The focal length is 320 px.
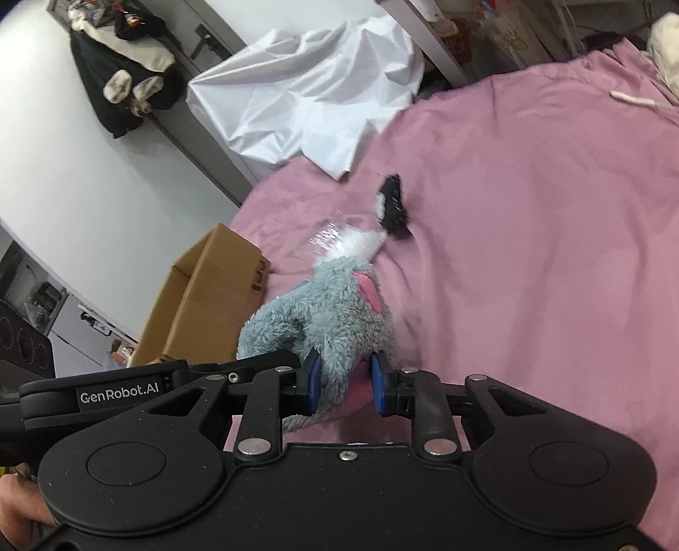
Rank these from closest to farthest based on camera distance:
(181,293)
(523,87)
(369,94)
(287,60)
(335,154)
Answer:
(523,87) < (181,293) < (335,154) < (369,94) < (287,60)

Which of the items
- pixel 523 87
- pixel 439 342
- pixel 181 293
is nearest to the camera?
pixel 439 342

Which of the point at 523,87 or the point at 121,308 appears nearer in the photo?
the point at 523,87

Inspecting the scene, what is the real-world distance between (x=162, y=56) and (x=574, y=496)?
1.47 meters

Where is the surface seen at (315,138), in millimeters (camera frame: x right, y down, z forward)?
(-67, -287, 599)

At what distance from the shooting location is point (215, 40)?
0.86m

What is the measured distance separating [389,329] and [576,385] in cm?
11.2

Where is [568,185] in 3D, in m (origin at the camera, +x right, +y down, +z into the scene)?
(0.184, -0.079, 0.209)

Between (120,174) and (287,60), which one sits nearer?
(287,60)

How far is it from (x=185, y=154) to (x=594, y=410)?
5.978ft

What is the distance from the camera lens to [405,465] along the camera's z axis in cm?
5.2

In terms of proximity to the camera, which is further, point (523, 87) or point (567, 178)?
point (523, 87)

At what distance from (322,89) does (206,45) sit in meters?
0.68

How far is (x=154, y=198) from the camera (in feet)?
4.31

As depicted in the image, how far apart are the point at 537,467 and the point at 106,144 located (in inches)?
68.01

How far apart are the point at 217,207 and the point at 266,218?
1.24 m

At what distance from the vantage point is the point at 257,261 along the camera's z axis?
15.65 inches

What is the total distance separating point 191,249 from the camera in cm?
41.7

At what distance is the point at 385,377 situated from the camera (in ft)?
0.33

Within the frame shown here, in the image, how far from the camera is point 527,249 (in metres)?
0.20

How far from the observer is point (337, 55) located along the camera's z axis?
66.0 cm

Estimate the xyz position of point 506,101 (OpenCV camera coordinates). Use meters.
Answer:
(0.199, -0.224, 0.317)

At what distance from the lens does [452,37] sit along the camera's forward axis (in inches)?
19.89
